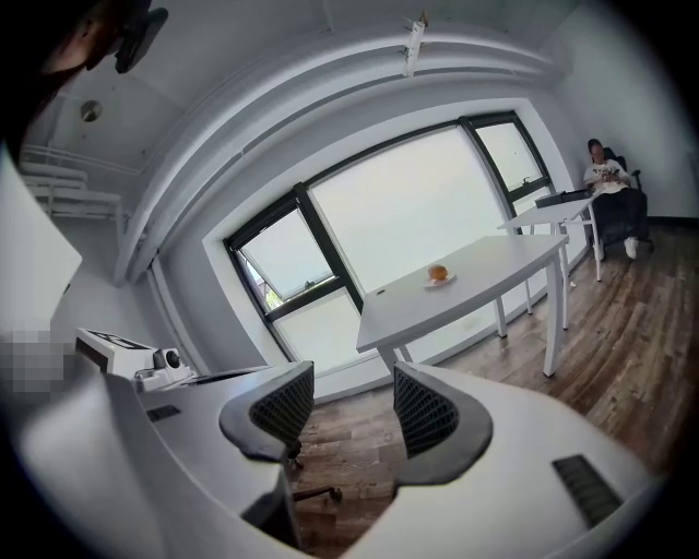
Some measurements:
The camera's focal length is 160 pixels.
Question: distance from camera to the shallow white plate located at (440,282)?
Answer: Roughly 0.67 meters from the viewpoint.

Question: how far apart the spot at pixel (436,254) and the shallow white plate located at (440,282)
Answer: That's roughly 0.75 meters.

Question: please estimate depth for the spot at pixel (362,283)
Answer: About 1.38 meters from the camera.

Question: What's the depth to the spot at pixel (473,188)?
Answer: Depth: 1.17 meters.

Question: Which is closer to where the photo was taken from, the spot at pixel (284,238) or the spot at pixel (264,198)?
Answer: The spot at pixel (264,198), by the look of it.

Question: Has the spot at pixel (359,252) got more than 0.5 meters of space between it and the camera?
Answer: yes

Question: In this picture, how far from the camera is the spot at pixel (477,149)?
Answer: The camera is 1.06 meters from the spot at pixel (477,149).

